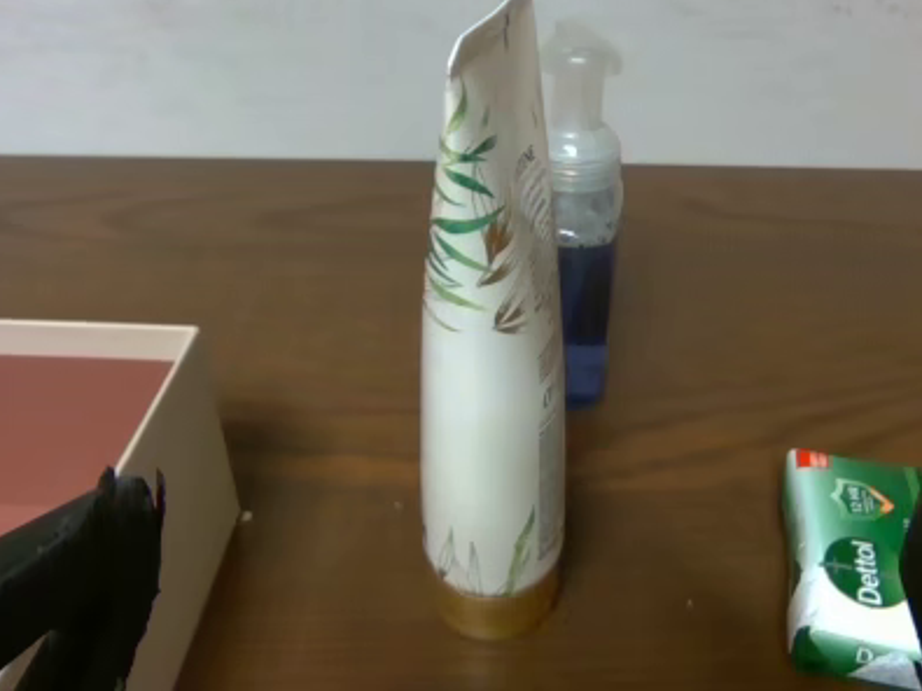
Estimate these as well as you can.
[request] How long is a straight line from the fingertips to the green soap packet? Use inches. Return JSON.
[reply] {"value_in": 9.4}
